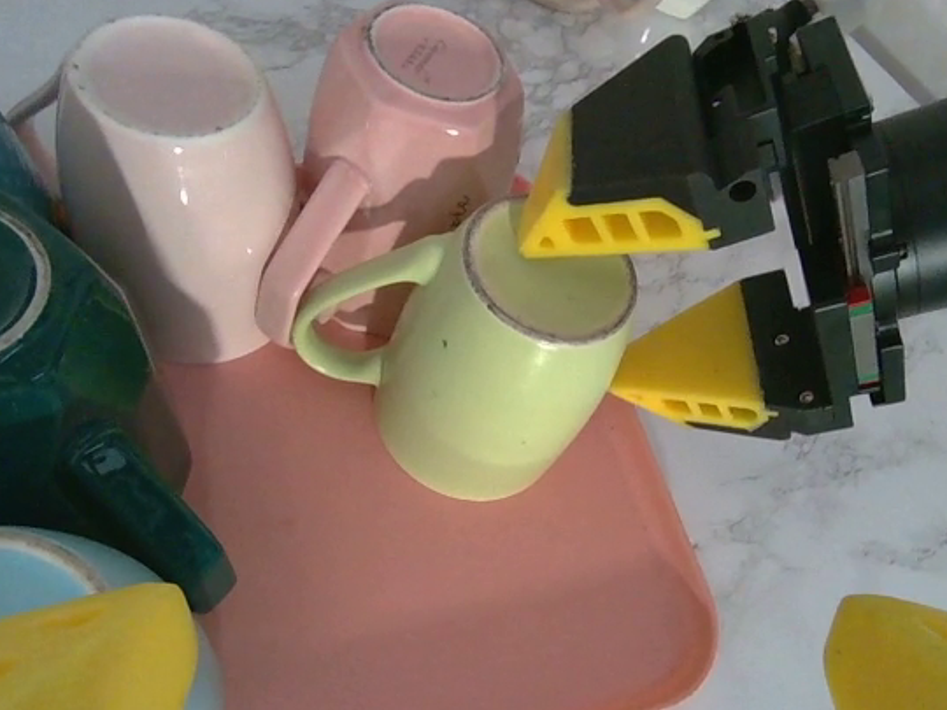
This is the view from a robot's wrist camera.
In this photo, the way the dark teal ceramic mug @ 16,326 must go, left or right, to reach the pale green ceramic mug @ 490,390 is right.
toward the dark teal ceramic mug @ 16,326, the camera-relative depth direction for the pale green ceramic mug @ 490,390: closer
